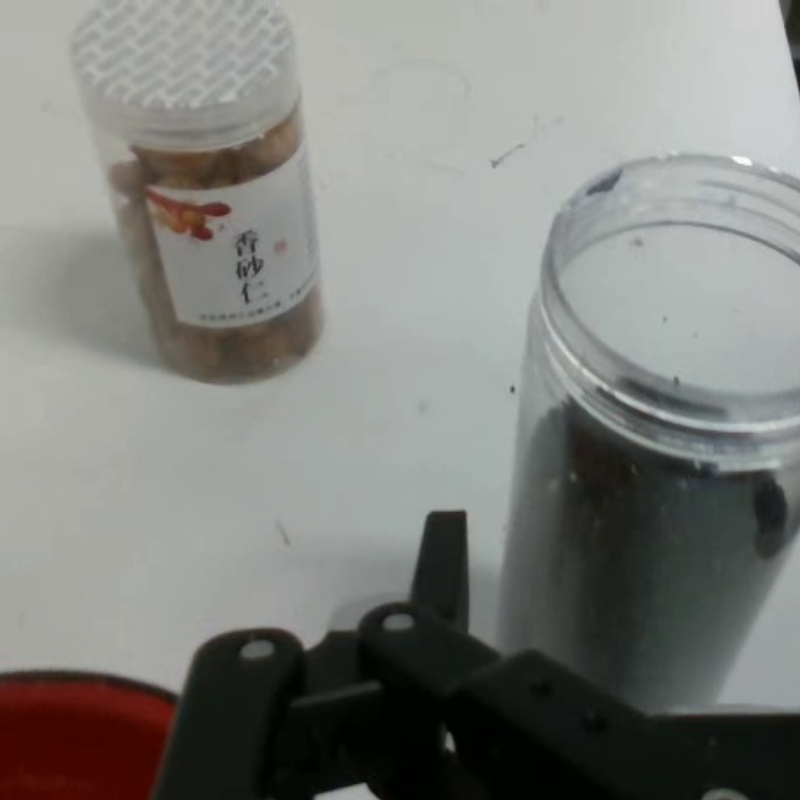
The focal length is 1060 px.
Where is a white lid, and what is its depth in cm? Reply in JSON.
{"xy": [176, 74], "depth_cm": 30.2}
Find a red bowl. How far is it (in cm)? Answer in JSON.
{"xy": [64, 746], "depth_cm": 25.3}
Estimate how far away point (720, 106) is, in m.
0.513
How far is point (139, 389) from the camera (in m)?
0.379
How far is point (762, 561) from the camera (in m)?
0.213
